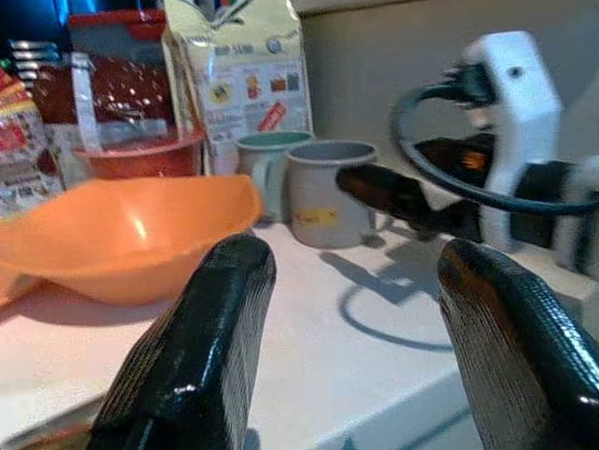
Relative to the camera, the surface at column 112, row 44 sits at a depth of 54.6 cm.
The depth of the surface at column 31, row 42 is 56.7 cm.
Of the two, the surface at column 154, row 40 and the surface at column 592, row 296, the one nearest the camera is the surface at column 592, row 296.
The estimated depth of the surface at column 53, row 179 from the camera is 49.9 cm.
